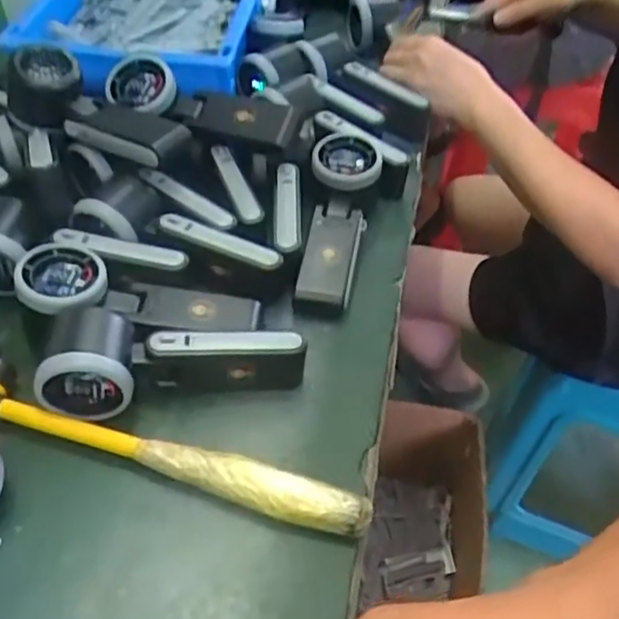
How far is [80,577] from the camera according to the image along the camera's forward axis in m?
0.379

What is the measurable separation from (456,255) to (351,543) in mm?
618

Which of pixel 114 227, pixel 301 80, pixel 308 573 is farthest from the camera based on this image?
pixel 301 80

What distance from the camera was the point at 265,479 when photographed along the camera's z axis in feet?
1.296

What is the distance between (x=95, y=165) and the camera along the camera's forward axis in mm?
558

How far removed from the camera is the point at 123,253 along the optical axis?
49.4 cm

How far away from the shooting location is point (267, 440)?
46.9cm

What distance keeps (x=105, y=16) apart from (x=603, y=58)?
104.7 cm

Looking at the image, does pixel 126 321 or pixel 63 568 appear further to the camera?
pixel 126 321

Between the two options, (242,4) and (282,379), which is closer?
(282,379)

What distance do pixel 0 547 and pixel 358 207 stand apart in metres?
0.351

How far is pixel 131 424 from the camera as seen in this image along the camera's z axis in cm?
45.1

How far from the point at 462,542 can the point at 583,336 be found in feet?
1.578

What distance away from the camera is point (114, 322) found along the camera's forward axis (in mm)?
453

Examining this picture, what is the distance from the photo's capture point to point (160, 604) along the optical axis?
1.214ft

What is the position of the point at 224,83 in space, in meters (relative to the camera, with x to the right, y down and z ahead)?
(-0.085, -0.226, 0.685)

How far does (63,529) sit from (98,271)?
0.168 meters

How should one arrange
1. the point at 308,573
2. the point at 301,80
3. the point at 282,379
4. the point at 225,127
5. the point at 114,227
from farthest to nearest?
the point at 301,80
the point at 225,127
the point at 114,227
the point at 282,379
the point at 308,573

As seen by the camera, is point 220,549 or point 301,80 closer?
point 220,549

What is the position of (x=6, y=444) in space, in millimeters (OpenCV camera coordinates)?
(-189, 84, 429)

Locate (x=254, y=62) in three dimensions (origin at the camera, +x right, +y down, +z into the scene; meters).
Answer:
(-0.057, -0.256, 0.708)

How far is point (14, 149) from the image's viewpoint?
0.586m

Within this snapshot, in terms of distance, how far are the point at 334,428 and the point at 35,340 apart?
213 millimetres
